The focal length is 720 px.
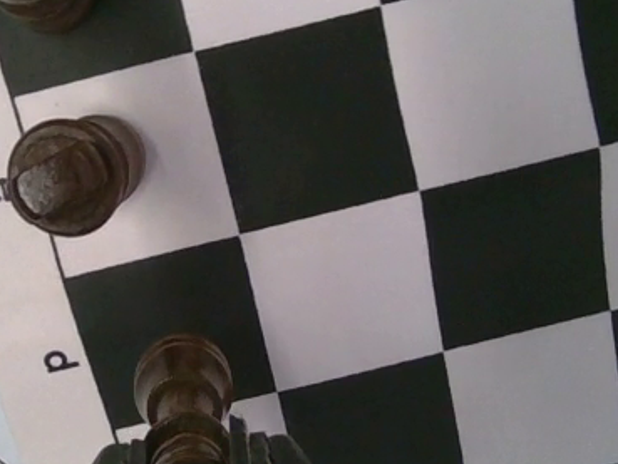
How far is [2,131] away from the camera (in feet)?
0.44

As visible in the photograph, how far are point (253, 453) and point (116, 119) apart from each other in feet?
0.25

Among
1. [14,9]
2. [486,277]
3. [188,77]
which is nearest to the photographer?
[14,9]

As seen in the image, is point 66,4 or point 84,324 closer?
point 66,4

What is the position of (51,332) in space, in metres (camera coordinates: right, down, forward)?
(-0.054, 0.021, 0.144)

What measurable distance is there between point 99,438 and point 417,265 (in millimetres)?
78

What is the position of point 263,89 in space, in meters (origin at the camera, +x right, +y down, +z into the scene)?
(-0.009, -0.028, 0.141)

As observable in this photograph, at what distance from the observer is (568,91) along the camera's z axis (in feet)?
0.50

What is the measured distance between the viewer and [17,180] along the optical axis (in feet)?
0.29

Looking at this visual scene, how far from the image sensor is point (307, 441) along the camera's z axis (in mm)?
161

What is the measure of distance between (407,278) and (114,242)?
0.06m

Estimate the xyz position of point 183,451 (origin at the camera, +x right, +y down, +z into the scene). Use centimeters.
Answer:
(-1.5, 2.6, 8.5)

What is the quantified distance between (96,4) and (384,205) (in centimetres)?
7.0

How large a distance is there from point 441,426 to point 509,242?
0.143ft

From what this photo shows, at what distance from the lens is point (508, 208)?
0.16 meters

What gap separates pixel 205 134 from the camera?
14.1cm

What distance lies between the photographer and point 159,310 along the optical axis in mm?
148

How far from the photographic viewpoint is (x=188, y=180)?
142 mm

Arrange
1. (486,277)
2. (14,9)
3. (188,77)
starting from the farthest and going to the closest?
(486,277)
(188,77)
(14,9)

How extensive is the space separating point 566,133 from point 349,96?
4.5 cm

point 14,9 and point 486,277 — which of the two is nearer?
point 14,9

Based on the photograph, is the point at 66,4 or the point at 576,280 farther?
the point at 576,280

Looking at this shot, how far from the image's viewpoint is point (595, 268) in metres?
0.16
